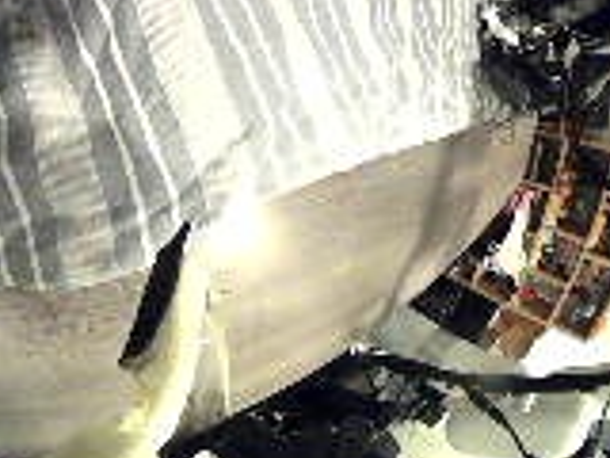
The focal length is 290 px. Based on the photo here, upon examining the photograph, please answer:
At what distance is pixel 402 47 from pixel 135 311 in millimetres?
263

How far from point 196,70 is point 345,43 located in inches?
3.80

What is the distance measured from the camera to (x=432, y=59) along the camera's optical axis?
0.708 ft

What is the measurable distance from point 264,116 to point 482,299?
2907 mm

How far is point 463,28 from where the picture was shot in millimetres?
233

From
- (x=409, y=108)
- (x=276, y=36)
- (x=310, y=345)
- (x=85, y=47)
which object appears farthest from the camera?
(x=310, y=345)

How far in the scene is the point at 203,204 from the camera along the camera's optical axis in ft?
0.375

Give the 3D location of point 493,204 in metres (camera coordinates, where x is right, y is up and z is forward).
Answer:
(0.411, 0.034, 0.565)

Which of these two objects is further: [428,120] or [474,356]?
[474,356]

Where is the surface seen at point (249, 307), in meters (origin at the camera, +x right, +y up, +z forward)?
(-0.042, -0.062, 0.227)

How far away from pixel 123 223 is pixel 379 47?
18.4cm

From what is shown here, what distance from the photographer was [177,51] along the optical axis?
0.093 meters

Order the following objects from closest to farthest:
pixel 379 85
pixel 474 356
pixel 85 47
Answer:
pixel 85 47, pixel 379 85, pixel 474 356

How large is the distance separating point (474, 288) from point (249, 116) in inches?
111.44

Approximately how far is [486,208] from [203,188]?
23.05 inches

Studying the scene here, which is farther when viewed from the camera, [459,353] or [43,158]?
[459,353]

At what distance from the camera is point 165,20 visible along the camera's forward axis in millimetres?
84

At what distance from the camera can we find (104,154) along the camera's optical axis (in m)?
0.093

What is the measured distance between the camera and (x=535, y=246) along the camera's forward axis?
1891 millimetres

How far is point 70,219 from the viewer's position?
0.293 ft

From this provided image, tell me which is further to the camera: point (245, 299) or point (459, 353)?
point (459, 353)

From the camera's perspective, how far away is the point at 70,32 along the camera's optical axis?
67mm

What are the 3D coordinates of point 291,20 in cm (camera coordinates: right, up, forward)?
(-0.7, 10.3, 12.0)
